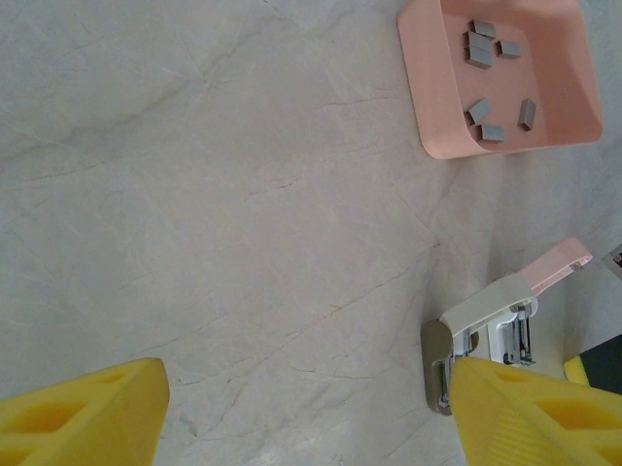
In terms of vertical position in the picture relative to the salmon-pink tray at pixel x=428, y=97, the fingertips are further down.
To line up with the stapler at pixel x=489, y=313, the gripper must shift right.
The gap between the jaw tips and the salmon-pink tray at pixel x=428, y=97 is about 229 millimeters.
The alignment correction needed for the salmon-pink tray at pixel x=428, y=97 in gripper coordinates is 84 millimeters right and 42 millimeters up.
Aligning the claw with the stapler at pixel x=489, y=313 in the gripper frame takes 105 millimeters right and 64 millimeters down.
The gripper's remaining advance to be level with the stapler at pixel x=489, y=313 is 107 millimeters.
